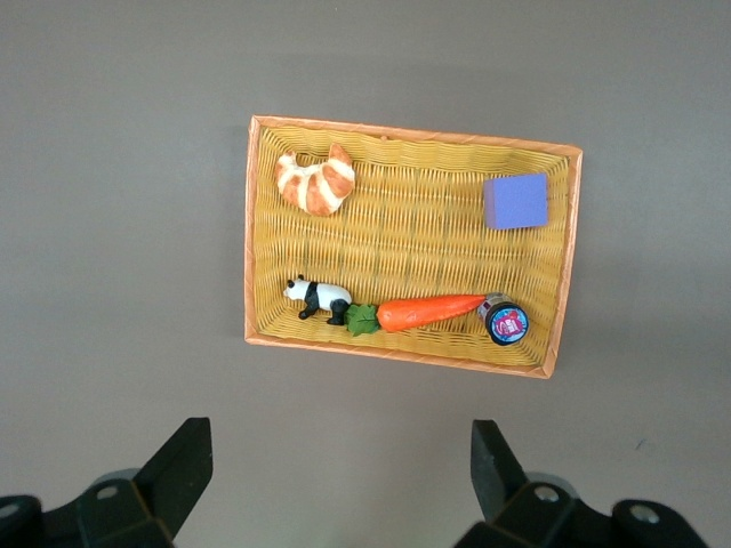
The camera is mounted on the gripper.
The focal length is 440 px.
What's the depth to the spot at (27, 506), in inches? 3.9 in.
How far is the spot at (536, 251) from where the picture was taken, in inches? 22.6 in.
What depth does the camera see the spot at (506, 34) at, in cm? 55.8 cm.
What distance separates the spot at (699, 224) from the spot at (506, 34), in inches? 13.9 in.
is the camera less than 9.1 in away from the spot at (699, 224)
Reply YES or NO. NO.
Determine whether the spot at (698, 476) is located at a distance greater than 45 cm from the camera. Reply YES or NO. YES.
